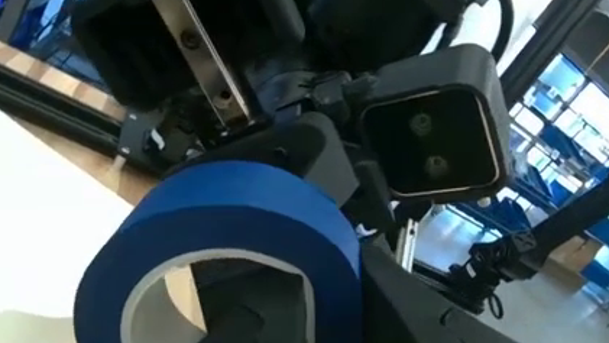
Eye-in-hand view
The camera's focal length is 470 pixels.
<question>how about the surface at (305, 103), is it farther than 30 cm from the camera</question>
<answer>no</answer>
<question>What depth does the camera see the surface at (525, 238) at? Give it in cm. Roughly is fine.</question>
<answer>Its depth is about 82 cm.</answer>
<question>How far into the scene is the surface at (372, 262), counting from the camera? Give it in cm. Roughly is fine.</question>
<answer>Around 10 cm.</answer>
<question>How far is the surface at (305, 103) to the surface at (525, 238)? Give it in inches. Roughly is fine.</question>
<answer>The distance is about 30 in.</answer>
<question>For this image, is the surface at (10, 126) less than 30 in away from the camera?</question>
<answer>yes</answer>
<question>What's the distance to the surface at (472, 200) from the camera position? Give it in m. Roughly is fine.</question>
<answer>It's about 0.18 m away.</answer>
